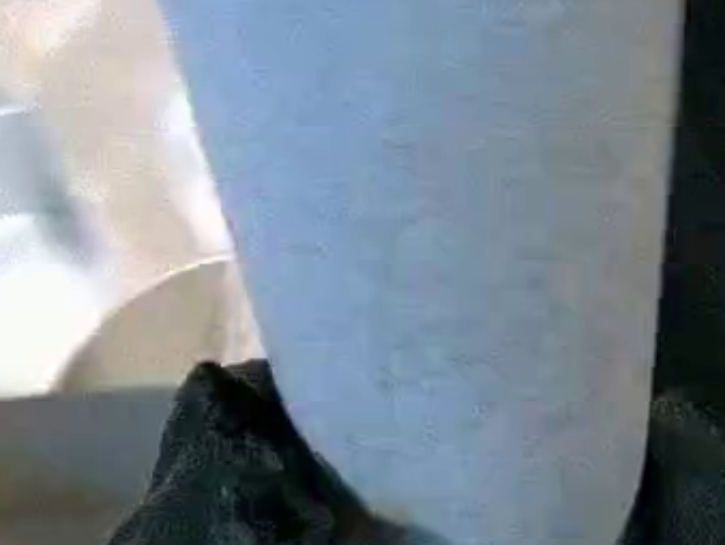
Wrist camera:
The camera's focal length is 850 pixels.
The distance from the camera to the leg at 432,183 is 6.5 centimeters.
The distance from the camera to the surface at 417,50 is 6.0 centimeters.
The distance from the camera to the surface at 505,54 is 6.0 centimeters.
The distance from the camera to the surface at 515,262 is 6.7 centimeters.
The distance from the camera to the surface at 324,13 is 6.1 centimeters.
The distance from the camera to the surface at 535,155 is 6.4 centimeters.
